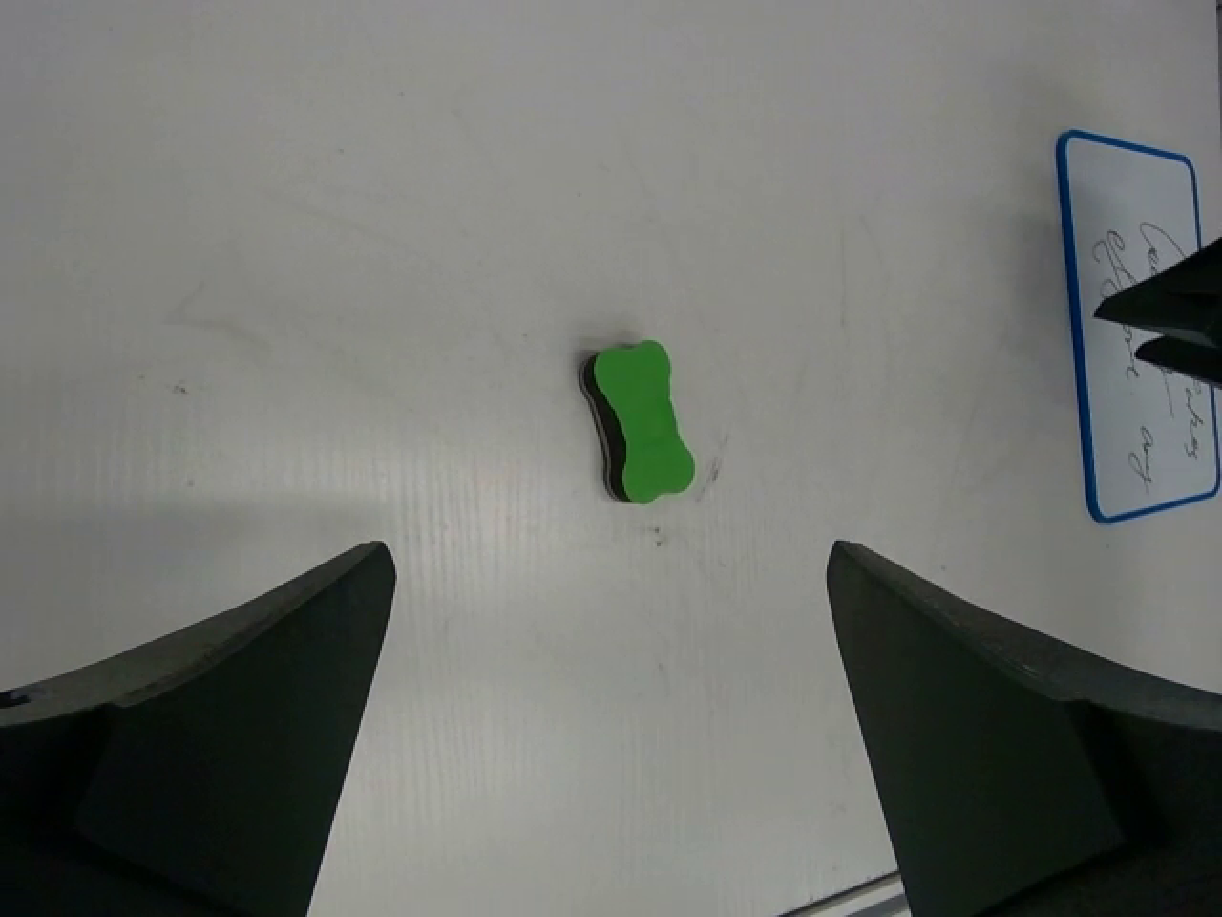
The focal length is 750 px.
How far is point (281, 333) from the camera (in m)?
0.281
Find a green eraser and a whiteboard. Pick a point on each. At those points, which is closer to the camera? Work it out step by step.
Green eraser: pixel (625, 381), depth ≈ 33.3 cm
Whiteboard: pixel (1131, 214), depth ≈ 59.0 cm
Depths: 33.3 < 59.0
Closer: green eraser
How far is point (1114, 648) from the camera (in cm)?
55.4
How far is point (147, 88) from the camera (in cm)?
26.4
